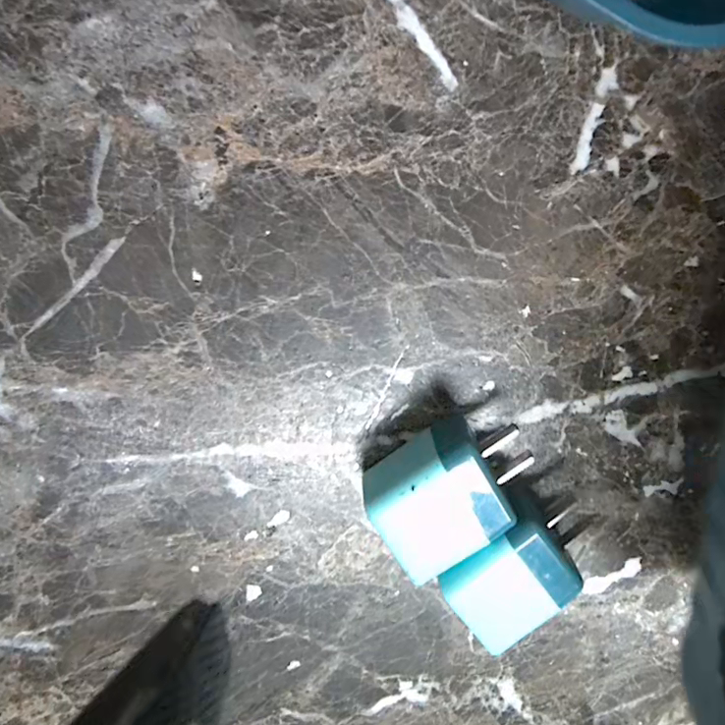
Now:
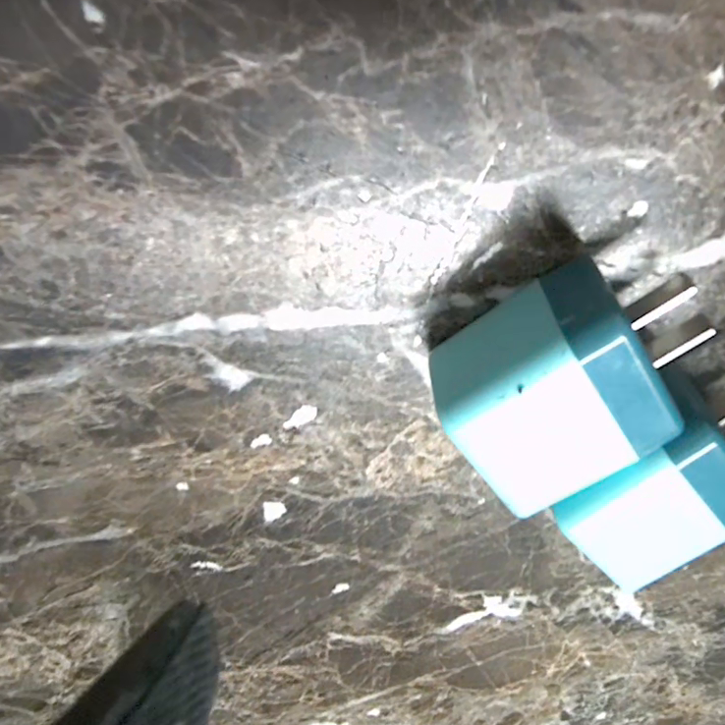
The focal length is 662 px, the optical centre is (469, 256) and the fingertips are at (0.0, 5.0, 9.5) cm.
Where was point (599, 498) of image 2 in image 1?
[467, 574]
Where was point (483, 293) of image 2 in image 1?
[397, 435]
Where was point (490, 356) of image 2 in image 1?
[395, 469]
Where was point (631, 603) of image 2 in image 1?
[512, 695]
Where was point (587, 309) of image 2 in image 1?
[454, 440]
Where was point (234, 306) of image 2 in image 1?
[246, 439]
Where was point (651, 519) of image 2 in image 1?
[506, 595]
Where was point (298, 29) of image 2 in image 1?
[299, 285]
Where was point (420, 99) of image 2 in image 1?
[362, 321]
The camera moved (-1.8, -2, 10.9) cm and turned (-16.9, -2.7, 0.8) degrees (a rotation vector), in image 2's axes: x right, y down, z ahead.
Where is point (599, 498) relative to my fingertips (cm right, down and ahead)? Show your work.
Same point in image 1: (467, 574)
Lens distortion: small, but non-square pixels can throw off triangulation
Estimated depth ≈ 15.7 cm
Right of the camera ≈ 3.1 cm
Down from the camera ≈ 5.4 cm
Offset = (right, down, depth) − fingertips = (3.1, 5.4, 15.7) − (0.0, 5.0, 9.5) = (3.1, 0.4, 6.2) cm
If I closed now, would that point be between the fingertips? no
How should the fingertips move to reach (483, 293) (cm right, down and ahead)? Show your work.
Same point in image 1: (397, 435)
Lens distortion: small, but non-square pixels can throw off triangulation
Estimated depth ≈ 15.4 cm
Right of the camera = (x − centre x) × depth / focal length = (483 − 469) × 15.4 / 662 = 0.3 cm
Down from the camera = (y − centre y) × depth / focal length = (293 − 256) × 15.4 / 662 = 0.9 cm
Offset = (right, down, depth) − fingertips = (0.3, 0.9, 15.4) − (0.0, 5.0, 9.5) = (0.3, -4.1, 5.9) cm
If I closed now, would that point be between the fingertips? no
